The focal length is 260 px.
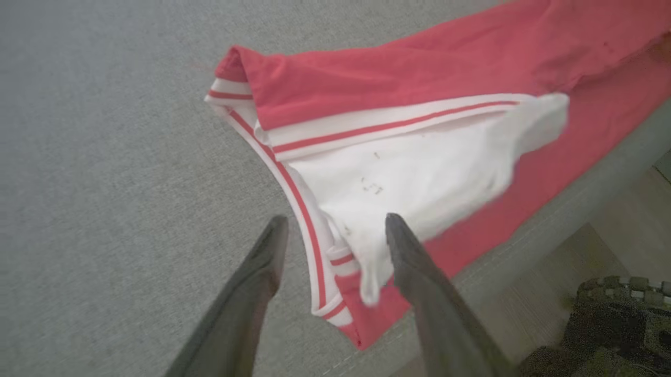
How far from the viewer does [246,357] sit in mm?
62

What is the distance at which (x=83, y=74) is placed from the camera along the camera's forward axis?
17.4 cm

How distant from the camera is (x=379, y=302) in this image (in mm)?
139

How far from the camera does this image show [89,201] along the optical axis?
0.143m

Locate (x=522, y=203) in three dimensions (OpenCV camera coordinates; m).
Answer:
(0.120, 0.015, 0.160)

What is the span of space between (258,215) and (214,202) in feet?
0.087

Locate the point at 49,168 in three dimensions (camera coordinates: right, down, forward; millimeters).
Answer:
(-176, -7, 149)

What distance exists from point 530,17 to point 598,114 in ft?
0.302

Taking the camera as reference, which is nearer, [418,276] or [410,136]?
[418,276]

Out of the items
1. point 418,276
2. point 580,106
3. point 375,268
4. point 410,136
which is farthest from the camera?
point 580,106

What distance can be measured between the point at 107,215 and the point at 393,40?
0.717 ft

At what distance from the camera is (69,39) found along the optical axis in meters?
0.189

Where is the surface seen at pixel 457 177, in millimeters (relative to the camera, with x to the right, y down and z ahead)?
(61, -2, 125)

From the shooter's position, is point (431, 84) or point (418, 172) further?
point (431, 84)

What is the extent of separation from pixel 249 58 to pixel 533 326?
728 mm

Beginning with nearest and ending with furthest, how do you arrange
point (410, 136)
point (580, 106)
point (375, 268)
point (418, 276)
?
point (418, 276) < point (375, 268) < point (410, 136) < point (580, 106)

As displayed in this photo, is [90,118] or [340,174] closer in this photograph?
[340,174]

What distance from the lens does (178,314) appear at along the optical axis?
131mm

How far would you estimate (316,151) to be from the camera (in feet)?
0.452

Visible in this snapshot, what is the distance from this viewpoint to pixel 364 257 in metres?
0.117

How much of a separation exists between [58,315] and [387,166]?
19.1 cm

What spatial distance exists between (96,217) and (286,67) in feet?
0.446

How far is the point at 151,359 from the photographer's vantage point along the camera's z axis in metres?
0.125
